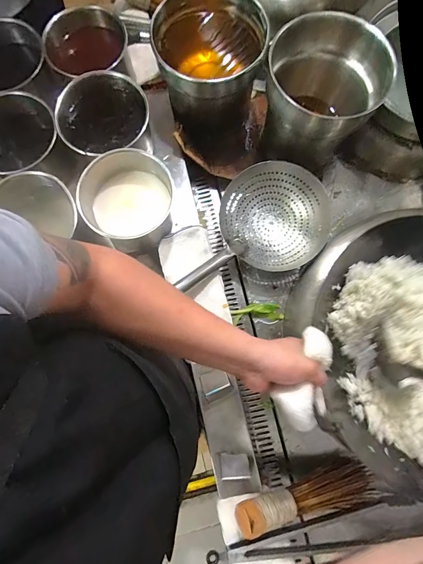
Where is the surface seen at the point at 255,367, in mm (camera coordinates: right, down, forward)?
(53, 105, 367)

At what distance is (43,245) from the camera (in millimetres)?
249

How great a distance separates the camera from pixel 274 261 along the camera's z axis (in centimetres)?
67.9

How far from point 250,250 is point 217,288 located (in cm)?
14.1

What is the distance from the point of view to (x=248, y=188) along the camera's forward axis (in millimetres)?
694

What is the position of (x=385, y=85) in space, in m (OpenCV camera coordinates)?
(0.314, -0.355, 0.551)

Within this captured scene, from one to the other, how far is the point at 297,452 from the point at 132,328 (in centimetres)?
55.4

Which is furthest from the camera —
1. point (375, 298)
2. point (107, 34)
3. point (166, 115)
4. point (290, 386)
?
point (166, 115)

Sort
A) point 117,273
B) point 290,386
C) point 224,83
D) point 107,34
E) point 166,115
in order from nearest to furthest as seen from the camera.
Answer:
point 117,273 < point 290,386 < point 224,83 < point 107,34 < point 166,115

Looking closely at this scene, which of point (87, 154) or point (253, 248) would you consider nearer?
point (87, 154)

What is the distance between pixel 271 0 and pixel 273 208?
52.5 cm

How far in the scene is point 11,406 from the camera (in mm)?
168

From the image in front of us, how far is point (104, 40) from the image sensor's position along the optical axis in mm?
690

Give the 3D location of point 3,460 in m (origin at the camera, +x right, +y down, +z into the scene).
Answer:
(-0.106, 0.091, 0.153)

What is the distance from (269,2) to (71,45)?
49.2 cm

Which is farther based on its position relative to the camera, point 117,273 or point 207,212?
point 207,212

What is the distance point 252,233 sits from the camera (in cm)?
71.9

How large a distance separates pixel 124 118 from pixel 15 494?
2.144ft

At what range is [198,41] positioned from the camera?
0.691 metres

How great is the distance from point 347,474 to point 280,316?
1.112ft

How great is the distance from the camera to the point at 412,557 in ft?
0.703

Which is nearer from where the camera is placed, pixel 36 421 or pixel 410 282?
pixel 36 421

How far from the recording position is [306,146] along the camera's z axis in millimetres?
654
